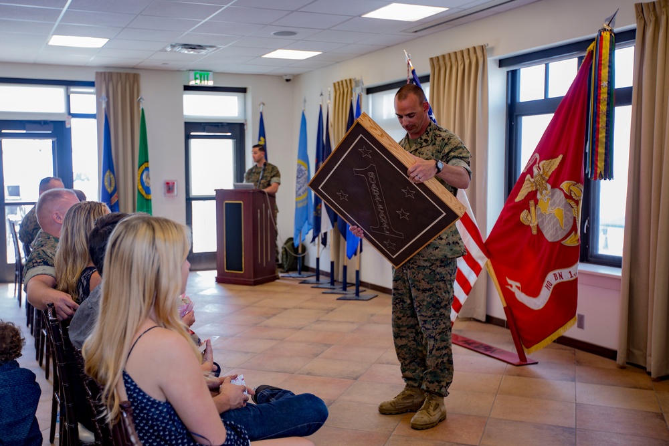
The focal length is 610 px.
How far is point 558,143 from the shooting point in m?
4.14

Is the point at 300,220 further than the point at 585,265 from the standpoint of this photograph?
Yes

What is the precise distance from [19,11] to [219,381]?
4497mm

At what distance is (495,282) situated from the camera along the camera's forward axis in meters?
4.50

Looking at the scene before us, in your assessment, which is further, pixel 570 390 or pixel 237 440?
pixel 570 390

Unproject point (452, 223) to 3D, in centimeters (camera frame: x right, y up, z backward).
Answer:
(55, 0, -283)

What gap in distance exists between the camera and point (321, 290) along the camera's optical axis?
24.0 feet

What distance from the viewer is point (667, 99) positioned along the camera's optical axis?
3881mm

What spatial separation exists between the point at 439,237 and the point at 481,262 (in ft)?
5.41

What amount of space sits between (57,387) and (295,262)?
6.01 m

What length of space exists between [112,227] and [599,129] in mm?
3143

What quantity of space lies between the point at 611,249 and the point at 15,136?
732 cm

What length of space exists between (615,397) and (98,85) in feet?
23.5

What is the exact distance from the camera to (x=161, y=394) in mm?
1553

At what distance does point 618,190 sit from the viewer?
4652 millimetres

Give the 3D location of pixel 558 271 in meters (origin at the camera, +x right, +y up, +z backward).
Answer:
(1.52, -0.33, -4.12)

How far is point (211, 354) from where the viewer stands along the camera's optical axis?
2375mm

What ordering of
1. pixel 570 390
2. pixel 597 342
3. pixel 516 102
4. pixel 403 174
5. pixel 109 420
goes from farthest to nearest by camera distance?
1. pixel 516 102
2. pixel 597 342
3. pixel 570 390
4. pixel 403 174
5. pixel 109 420

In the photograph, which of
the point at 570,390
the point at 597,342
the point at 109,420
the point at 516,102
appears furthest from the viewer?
the point at 516,102

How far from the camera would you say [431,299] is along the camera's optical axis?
313cm

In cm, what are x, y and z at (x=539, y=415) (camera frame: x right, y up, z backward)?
(114, -107, -338)

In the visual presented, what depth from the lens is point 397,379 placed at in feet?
13.3

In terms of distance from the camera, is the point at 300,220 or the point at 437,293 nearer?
the point at 437,293
